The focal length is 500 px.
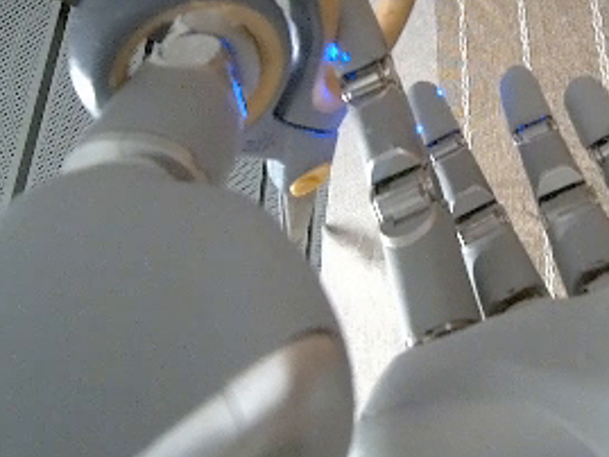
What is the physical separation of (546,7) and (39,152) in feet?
3.819

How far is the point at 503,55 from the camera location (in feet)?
2.197

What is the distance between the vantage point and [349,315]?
0.799 metres

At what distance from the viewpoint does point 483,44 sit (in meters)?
0.704

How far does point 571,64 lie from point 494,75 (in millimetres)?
120

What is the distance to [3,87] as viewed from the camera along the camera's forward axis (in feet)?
4.389

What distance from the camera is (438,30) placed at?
781 mm

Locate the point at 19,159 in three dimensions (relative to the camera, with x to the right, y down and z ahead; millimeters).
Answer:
(-590, -150, 1333)

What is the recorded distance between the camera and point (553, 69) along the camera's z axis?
1.977 feet

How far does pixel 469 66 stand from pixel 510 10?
9.8cm

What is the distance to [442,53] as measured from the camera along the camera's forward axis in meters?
0.766

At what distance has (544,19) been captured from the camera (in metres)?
0.623

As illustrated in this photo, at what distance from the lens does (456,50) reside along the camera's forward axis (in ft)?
2.444

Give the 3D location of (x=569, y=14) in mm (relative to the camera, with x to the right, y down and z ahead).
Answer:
(351, -265, 594)

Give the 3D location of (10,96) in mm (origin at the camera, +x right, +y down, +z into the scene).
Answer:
(-618, -281, 1342)
